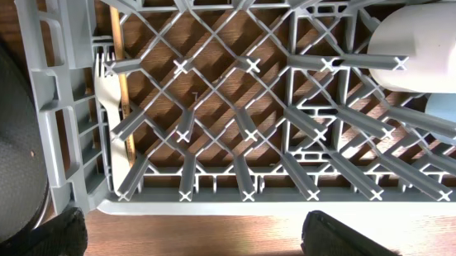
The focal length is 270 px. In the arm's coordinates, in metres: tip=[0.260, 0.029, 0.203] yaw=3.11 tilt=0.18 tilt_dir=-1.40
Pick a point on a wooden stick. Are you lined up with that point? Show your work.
Wooden stick: pixel (116, 18)
Where the gripper would land: (203, 109)
Error right in the image ≈ -0.085 m
Error up in the image ≈ 0.091 m
Image right, in the arm's axes = (cos(yaw), sin(yaw)) = (cos(3.11), sin(3.11)) = (-1.000, 0.032)
Image up, in the arm's axes = (-sin(yaw), cos(yaw)) = (-0.032, -1.000)
Move = error right × image right + error up × image up = -0.085 × (-1.000, 0.032) + 0.091 × (-0.032, -1.000) = (0.082, -0.094) m
Goal = tip + move = (0.260, 0.029) + (0.082, -0.094) = (0.342, -0.065) m
Distance to move = √(0.082² + (-0.094)²) = 0.125 m
Lined up (within 0.02 m)? 0.125 ≥ 0.02, so no
